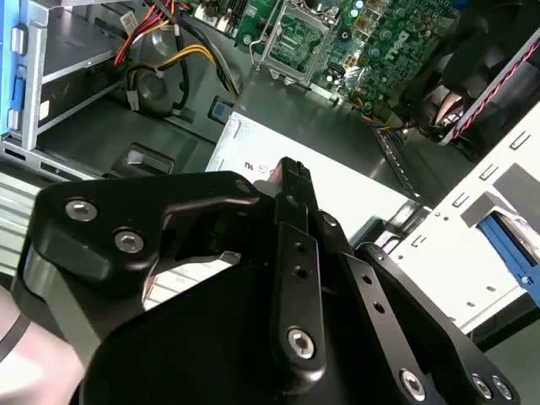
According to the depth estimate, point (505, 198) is thirty-three centimetres from the camera.
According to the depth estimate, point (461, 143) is twenty centimetres from the camera.
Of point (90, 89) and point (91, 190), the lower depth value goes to point (91, 190).
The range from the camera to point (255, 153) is twenty-one centimetres.
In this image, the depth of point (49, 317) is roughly eight centimetres.
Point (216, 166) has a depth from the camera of twenty-two centimetres.
